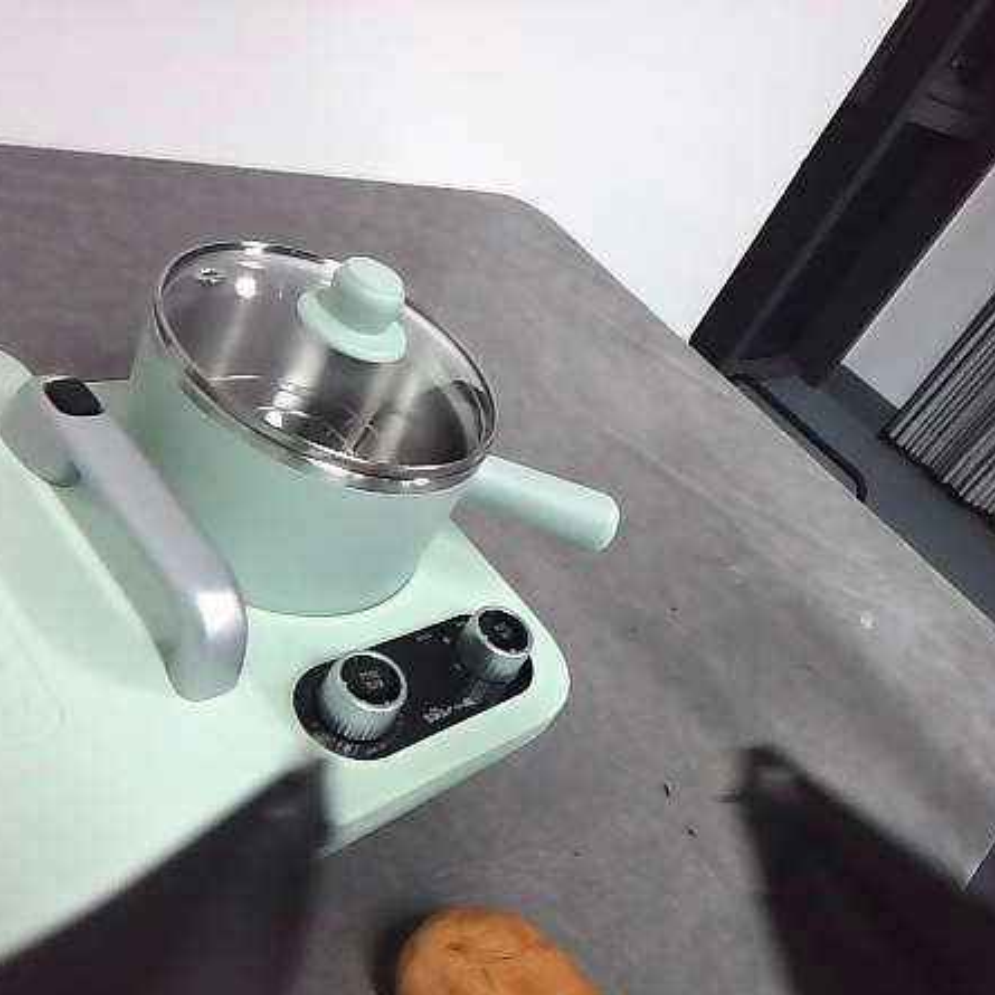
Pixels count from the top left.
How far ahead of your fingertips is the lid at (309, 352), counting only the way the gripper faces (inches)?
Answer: 12.9 in along the approach axis.
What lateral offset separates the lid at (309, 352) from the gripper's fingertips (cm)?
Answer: Looks like 9.8 cm left.
